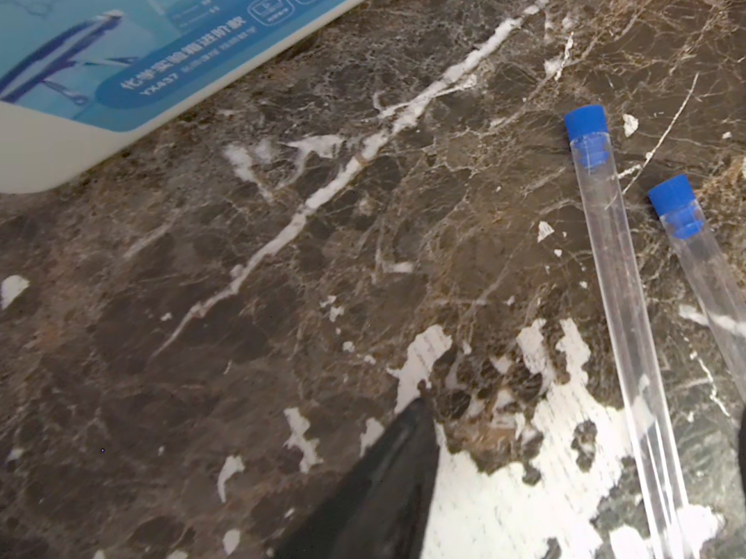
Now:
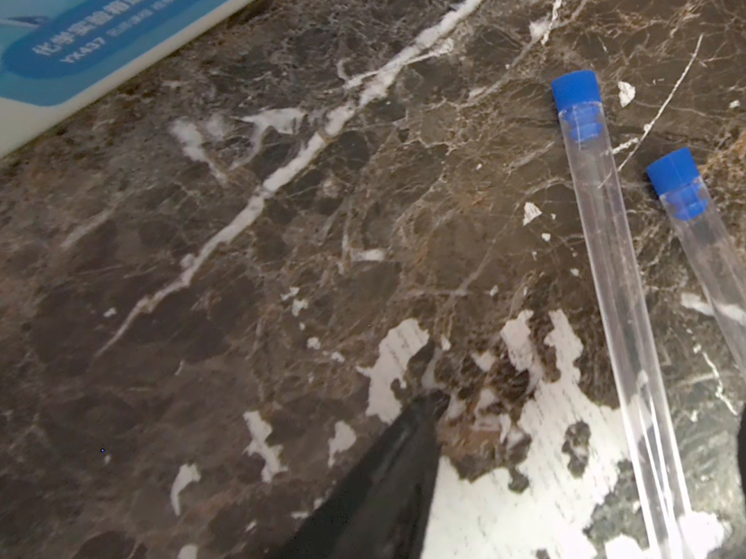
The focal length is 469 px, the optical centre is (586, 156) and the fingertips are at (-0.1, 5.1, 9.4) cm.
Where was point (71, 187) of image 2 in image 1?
[134, 203]
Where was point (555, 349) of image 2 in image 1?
[565, 354]
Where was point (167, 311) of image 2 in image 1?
[217, 316]
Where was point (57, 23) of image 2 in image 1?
[143, 62]
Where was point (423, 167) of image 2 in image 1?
[448, 189]
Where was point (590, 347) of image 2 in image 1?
[597, 353]
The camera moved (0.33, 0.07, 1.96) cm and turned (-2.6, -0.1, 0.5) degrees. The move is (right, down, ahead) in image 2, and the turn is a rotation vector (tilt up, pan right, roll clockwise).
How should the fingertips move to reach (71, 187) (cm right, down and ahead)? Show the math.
Same point in image 1: (134, 203)
Lens distortion: small
Without the rotation = (134, 203) rotated by (2.6, 0.1, -0.5) degrees = (138, 185)
Parallax in x = 138 − 71 = 67 px
Pixels from centre = 138 − 586 = -448 px
Depth = (focal length × move right − pixels from centre × move ahead) ÷ parallax = (469 × 0.33 − (-448) × 1.96) ÷ 67 = (154.77 − (-878.08)) ÷ 67 = 1032.85 ÷ 67 = 15.4 cm
Right of the camera = (x − centre x) × depth ÷ focal length = (71 − 586) × 15.4 ÷ 469 = -16.9 cm
Down from the camera = (y − centre y) × depth ÷ focal length = (187 − 156) × 15.4 ÷ 469 = 1.0 cm
Offset = (right, down, depth) − fingertips = (-16.9, 1.0, 15.4) − (-0.1, 5.1, 9.4) = (-16.8, -4.1, 6.0) cm
Between the fingers? no
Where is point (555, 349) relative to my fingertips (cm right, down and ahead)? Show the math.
Same point in image 1: (565, 354)
Lens distortion: small
Without the rotation = (565, 354) rotated by (2.6, 0.1, -0.5) degrees = (568, 330)
Parallax in y = 330 − 349 = -19 px
Pixels from centre = 330 − 156 = 174 px
Depth = (focal length × move down − pixels from centre × move ahead) ÷ parallax = (469 × 0.07 − 174 × 1.96) ÷ (-19) = (32.83 − 341.04) ÷ (-19) = -308.21 ÷ (-19) = 16.2 cm
Right of the camera ≈ -1.1 cm
Down from the camera ≈ 6.2 cm
Offset = (right, down, depth) − fingertips = (-1.1, 6.2, 16.2) − (-0.1, 5.1, 9.4) = (-1.0, 1.1, 6.8) cm
Between the fingers? no
